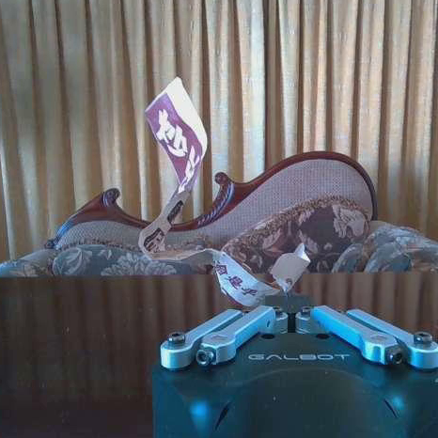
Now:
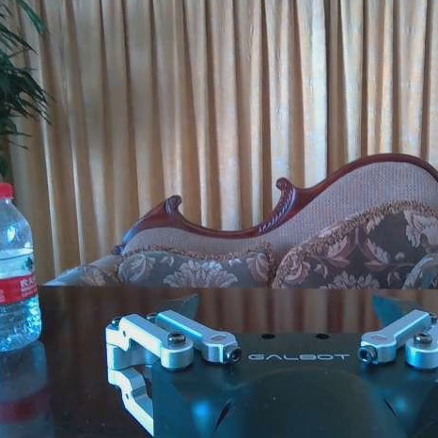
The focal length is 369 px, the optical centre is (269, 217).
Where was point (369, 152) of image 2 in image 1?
[305, 149]
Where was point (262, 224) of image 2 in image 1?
[201, 217]
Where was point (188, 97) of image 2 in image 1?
[126, 88]
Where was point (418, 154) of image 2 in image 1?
[348, 153]
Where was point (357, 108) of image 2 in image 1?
[294, 107]
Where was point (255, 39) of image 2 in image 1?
[195, 34]
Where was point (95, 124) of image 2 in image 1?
[24, 112]
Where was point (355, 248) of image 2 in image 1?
[288, 239]
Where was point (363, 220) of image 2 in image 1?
[295, 213]
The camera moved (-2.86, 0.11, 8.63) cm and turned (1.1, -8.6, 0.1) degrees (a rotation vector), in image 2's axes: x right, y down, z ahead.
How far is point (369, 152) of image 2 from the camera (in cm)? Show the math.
Match in image 1: (305, 149)
Lens distortion: small
Corrected for the turn = (305, 149) rotated by (-1.1, 8.6, -0.1) degrees = (362, 155)
Parallax in x = 362 - 369 = -7 px, too small to triangulate
Estimated depth: about 230.6 cm
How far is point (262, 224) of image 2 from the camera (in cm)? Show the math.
Match in image 1: (201, 217)
Lens distortion: small
Corrected for the turn = (201, 217) rotated by (-1.1, 8.6, -0.1) degrees = (257, 224)
Parallax in x = 257 - 262 = -5 px, too small to triangulate
Estimated depth: about 185.9 cm
